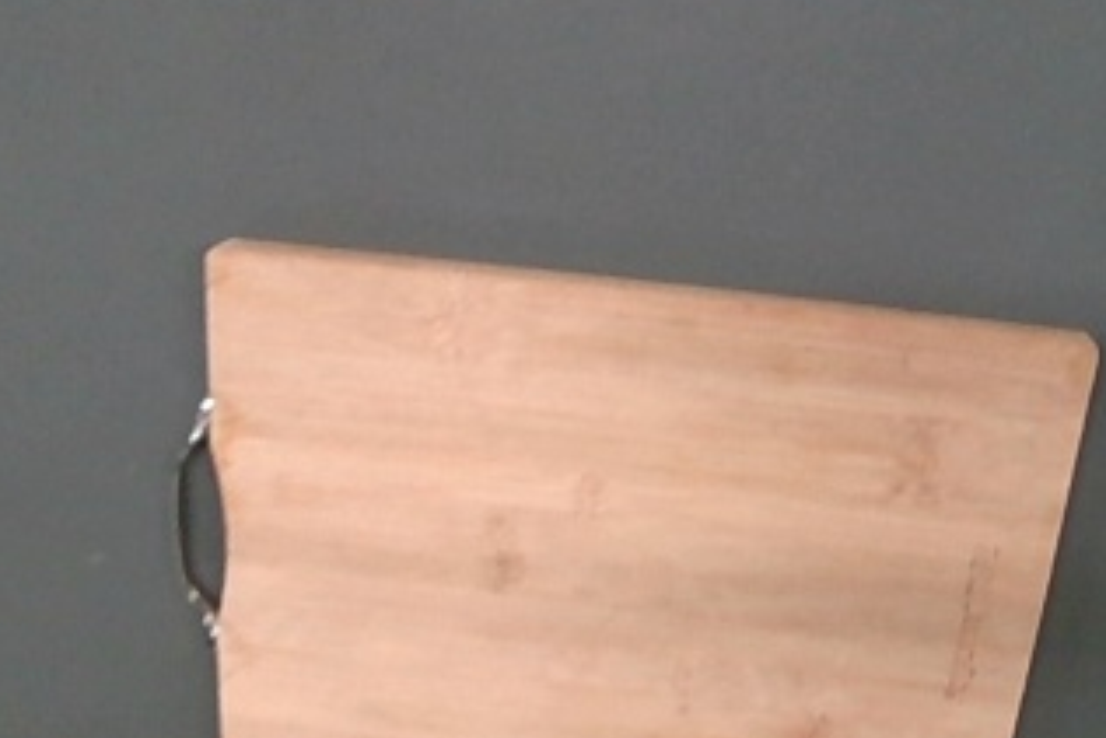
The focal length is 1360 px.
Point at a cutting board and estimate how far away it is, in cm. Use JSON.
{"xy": [603, 557], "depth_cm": 53.5}
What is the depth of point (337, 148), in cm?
49.9
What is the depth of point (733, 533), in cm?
52.7
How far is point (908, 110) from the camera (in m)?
0.48
